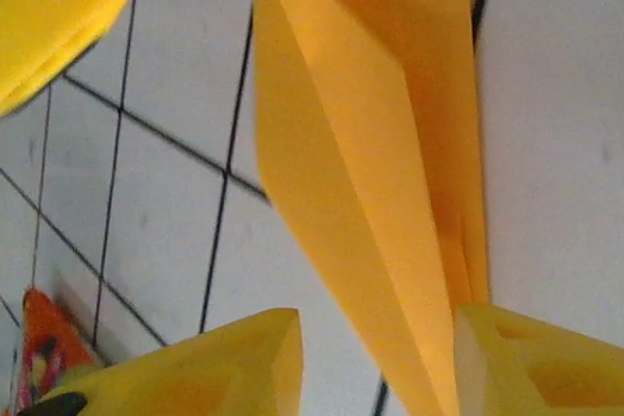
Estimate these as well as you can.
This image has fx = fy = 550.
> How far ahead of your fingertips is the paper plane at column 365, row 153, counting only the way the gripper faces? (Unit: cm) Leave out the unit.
8.4
